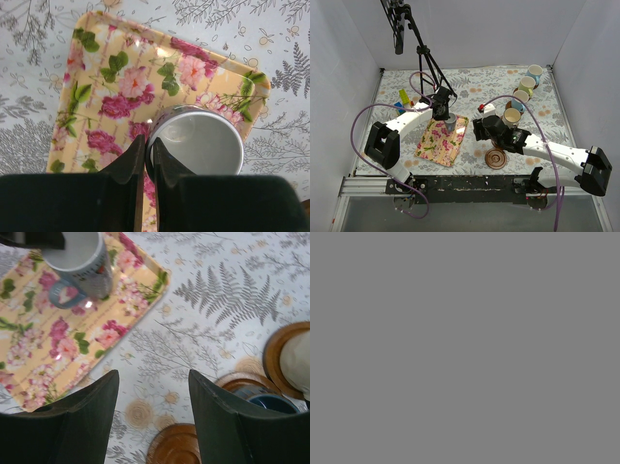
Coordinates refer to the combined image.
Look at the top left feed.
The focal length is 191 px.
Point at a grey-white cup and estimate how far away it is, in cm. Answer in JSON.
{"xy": [203, 145], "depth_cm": 17.9}
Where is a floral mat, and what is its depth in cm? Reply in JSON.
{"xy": [97, 97], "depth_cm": 21.3}
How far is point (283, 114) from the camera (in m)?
0.232
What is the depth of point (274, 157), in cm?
25.3
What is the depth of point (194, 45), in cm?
18.5
